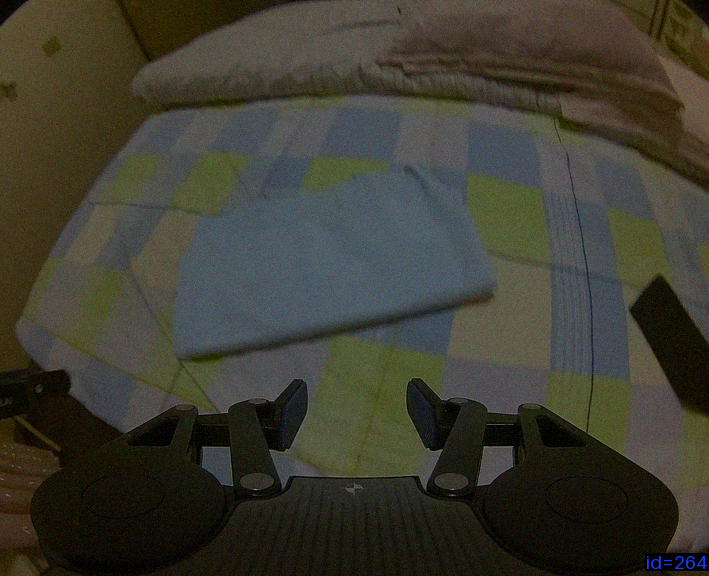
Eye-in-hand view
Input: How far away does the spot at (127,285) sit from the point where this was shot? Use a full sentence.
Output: From where the picture was taken, the spot at (127,285) is about 50.7 centimetres away.
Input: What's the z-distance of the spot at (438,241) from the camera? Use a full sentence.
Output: From the viewpoint of this photo, the spot at (438,241) is 47.4 centimetres away.
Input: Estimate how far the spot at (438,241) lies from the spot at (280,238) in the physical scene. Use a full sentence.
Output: The direct distance between the spot at (280,238) and the spot at (438,241) works out to 24.4 centimetres.
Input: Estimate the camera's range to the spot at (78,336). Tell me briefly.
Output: The depth of the spot at (78,336) is 47.0 centimetres.
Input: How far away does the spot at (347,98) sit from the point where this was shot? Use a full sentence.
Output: The spot at (347,98) appears at a camera distance of 67.1 centimetres.
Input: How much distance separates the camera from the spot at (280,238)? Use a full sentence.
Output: From the look of it, the spot at (280,238) is 50.4 centimetres from the camera.
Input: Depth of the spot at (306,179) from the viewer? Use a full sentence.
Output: From the look of it, the spot at (306,179) is 57.2 centimetres from the camera.
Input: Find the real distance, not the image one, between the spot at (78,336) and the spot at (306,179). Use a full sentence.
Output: Between the spot at (78,336) and the spot at (306,179), the distance is 54.6 centimetres.
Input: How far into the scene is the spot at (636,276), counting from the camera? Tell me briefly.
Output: The camera depth at the spot at (636,276) is 41.7 centimetres.
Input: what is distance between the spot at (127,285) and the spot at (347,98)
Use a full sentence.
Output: As the crow flies, the spot at (127,285) to the spot at (347,98) is 63.2 centimetres.
